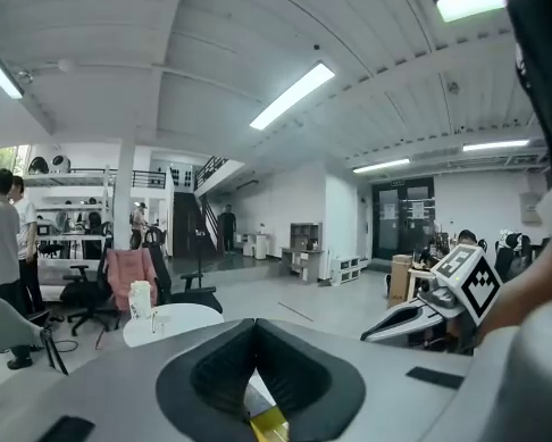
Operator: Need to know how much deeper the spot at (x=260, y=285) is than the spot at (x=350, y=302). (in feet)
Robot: 2.5 feet
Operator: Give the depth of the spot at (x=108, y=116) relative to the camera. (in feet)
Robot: 5.8 feet
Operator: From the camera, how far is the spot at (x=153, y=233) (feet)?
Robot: 4.0 feet
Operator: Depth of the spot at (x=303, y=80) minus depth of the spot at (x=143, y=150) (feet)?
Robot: -17.8 feet
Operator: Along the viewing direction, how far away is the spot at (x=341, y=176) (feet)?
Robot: 13.7 feet
